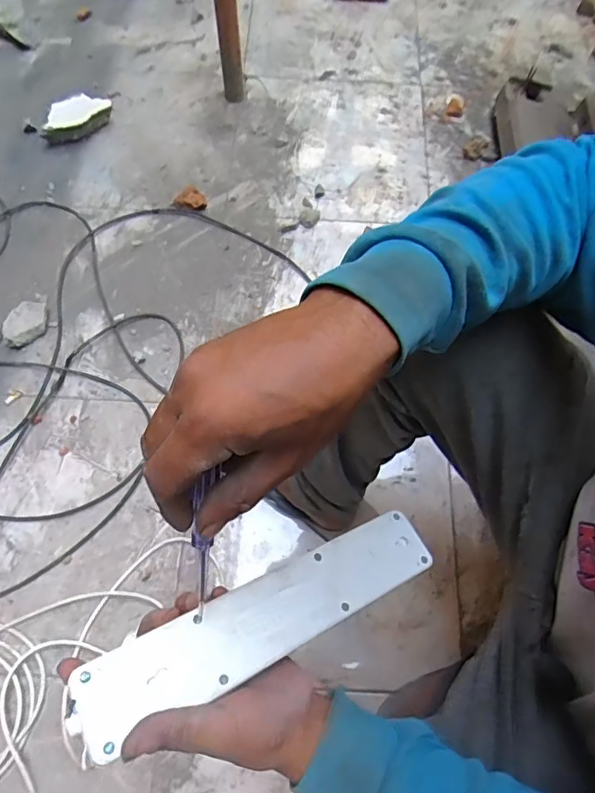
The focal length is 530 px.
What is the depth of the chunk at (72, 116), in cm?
106.9
